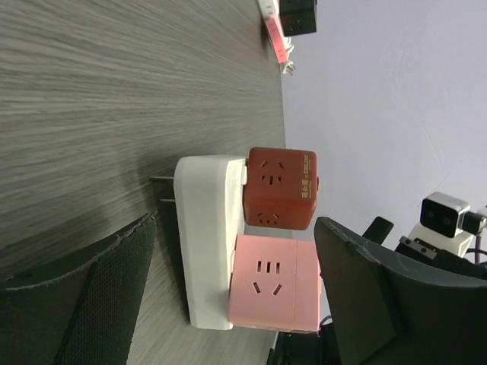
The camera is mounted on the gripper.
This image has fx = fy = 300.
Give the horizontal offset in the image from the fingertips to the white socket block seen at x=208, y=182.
left: 1.6 cm
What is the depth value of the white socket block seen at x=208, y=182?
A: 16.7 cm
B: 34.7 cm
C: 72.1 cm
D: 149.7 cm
A
